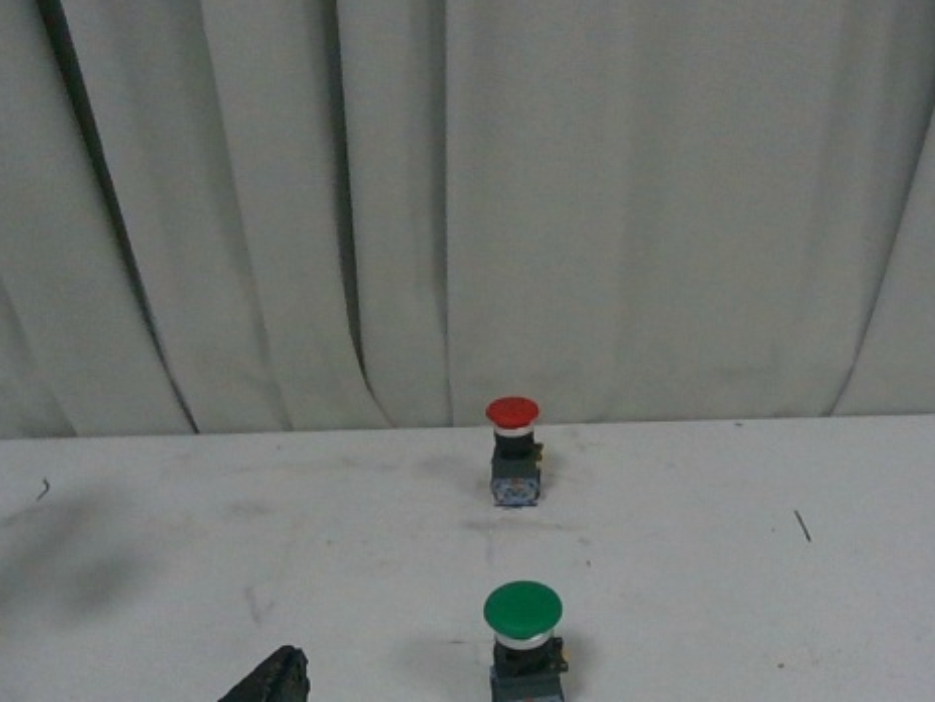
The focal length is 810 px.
Prompt: Up-down offset from the TCP line to the green button at (524,654), per the wrist camera in cm?
Response: 20.4 down

Prompt: How far forward must the end effector still travel before its fingertips come level with the green button at (524,654) in cm?
Response: 21.8

Prompt: State the lateral offset of the green button at (524,654) with respect to the gripper tips. Answer in cm.
Response: 1.6 to the left

